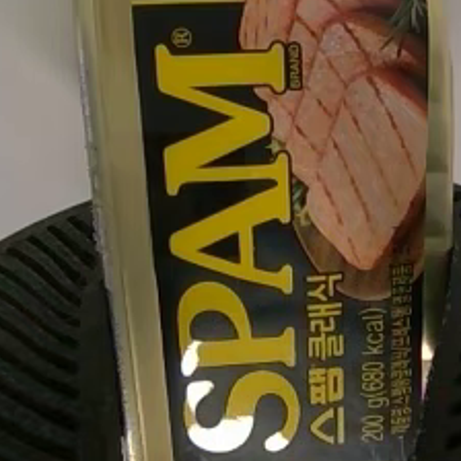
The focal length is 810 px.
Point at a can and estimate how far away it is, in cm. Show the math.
Location: (268, 81)
Edges: (98, 234), (452, 201)
Span in pixels = √((452 - 98)² + (234 - 201)²) = 356 px
True span ≈ 4.5 cm
Distance = focal length × true span / span in pixels = 810 × 4.5 / 356 = 10.2 cm
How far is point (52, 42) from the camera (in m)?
0.163
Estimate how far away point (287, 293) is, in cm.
10.5
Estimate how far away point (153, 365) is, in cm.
10.3
